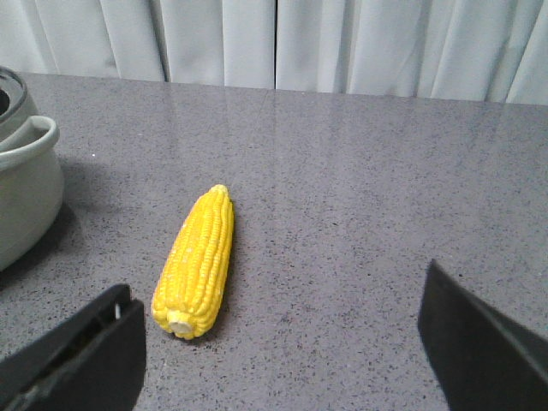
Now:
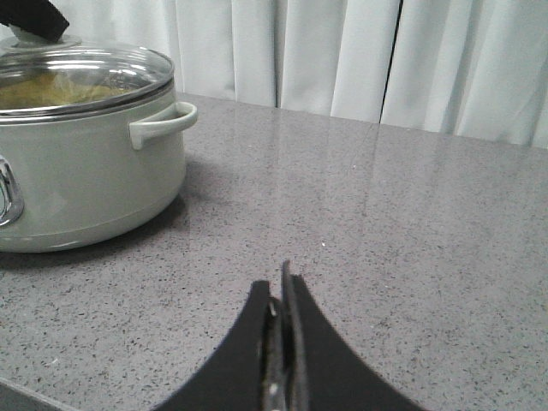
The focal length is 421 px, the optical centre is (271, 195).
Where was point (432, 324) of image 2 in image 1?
[330, 310]
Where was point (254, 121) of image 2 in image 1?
[143, 102]
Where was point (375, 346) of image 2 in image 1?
[278, 346]
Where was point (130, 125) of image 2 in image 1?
out of view
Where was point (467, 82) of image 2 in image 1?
[352, 40]
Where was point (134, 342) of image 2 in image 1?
hidden
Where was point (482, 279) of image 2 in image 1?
[373, 252]
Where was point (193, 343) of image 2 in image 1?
hidden
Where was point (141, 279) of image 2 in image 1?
[28, 321]
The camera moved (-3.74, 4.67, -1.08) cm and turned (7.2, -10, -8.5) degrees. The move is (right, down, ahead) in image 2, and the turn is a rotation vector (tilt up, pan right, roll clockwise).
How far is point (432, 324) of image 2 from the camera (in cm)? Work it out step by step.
Same point in image 1: (330, 310)
Lens distortion: small
Corrected for the turn = (330, 310) rotated by (-7.2, 10, 8.5) degrees = (388, 389)
Disparity in y = 389 - 324 = 65 px
Pixels from centre = 389 - 195 = 194 px
Depth = (focal length * move down - pixels from centre * move ahead) / disparity = (421 * 4.67 - 194 * (-1.08)) / 65 = (1966.07 - (-209.52)) / 65 = 2175.59 / 65 = 33.5 cm
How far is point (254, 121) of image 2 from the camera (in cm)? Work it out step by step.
Same point in image 1: (143, 102)
Lens distortion: small
Corrected for the turn = (143, 102) rotated by (-7.2, 10, 8.5) degrees = (232, 147)
Disparity in y = 147 - 121 = 26 px
Pixels from centre = 147 - 195 = -48 px
Depth = (focal length * move down - pixels from centre * move ahead) / disparity = (421 * 4.67 - (-48) * (-1.08)) / 26 = (1966.07 - 51.84) / 26 = 1914.23 / 26 = 73.6 cm
